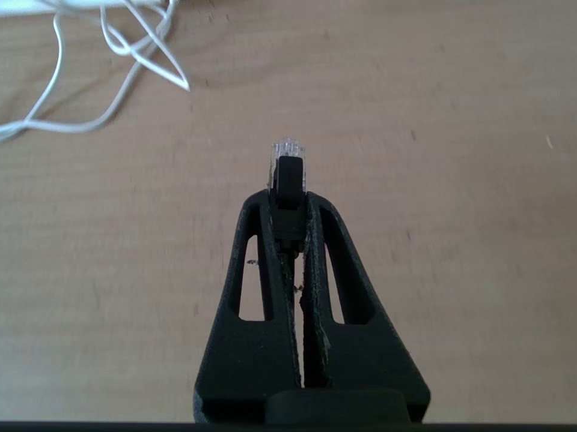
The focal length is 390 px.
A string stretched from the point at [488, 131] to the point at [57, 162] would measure 23 cm.
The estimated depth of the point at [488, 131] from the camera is 21 cm.
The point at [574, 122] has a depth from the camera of 21 cm.
